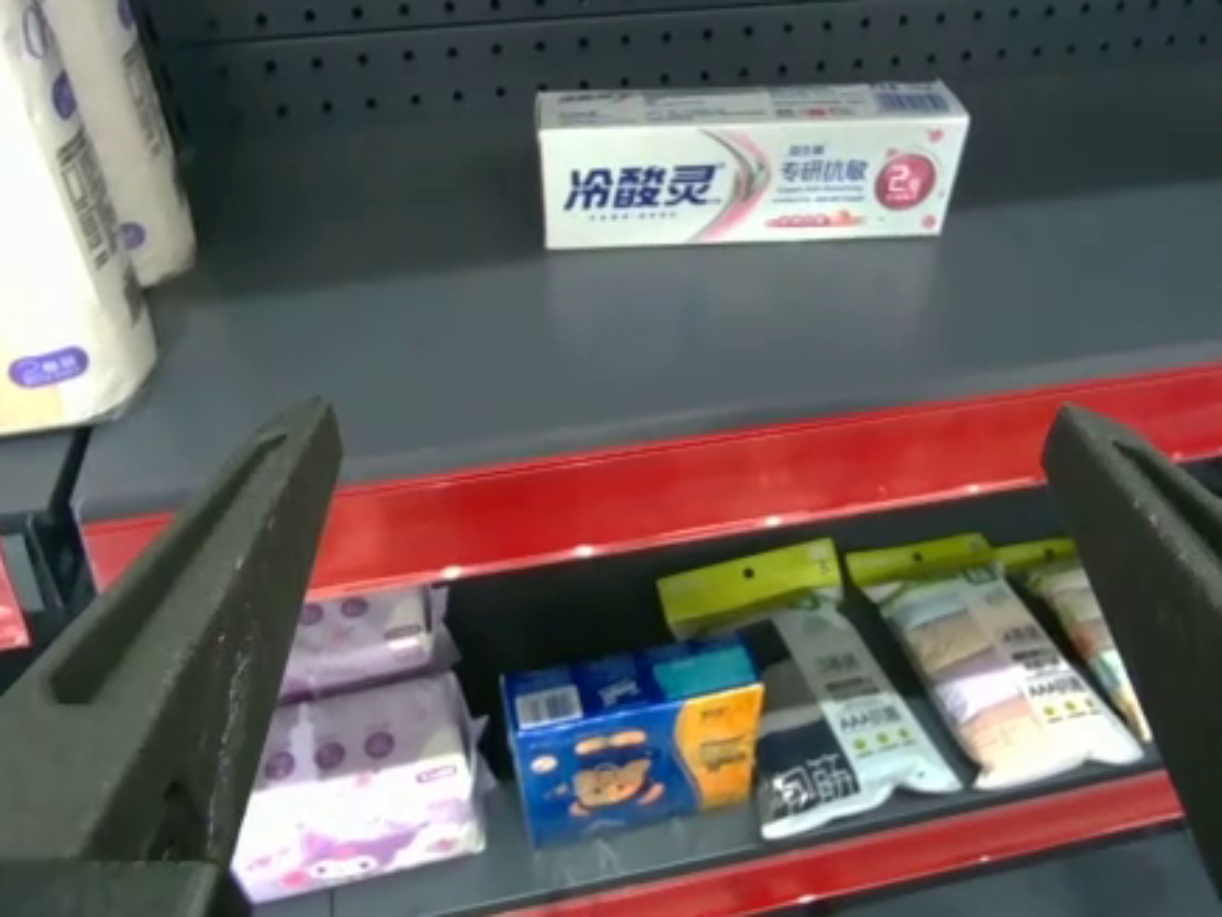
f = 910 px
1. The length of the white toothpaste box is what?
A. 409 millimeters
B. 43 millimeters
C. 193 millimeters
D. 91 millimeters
C.
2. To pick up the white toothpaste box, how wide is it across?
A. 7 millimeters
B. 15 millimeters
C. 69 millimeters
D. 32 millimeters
C.
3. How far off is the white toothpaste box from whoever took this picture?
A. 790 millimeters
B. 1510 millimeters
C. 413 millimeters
C.
